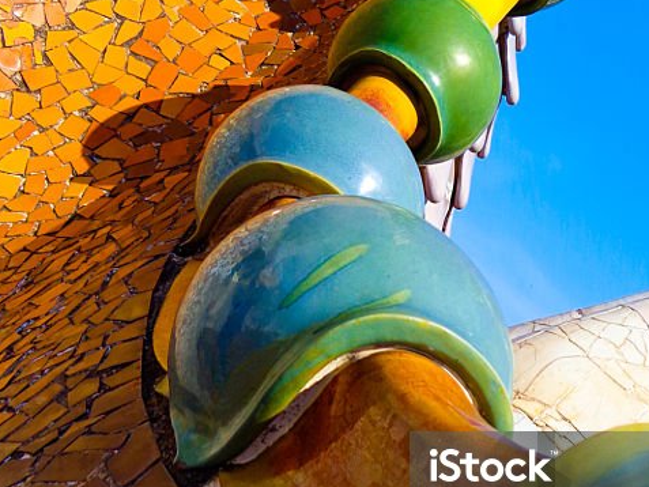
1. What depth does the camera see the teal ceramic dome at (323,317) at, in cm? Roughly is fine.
151 cm
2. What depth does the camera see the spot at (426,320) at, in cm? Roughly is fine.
152 cm
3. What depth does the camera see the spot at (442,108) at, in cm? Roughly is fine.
213 cm
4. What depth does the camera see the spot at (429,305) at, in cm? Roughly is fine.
154 cm
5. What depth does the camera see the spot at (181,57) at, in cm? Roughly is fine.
277 cm
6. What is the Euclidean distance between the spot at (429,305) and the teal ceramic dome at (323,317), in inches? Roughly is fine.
4 in
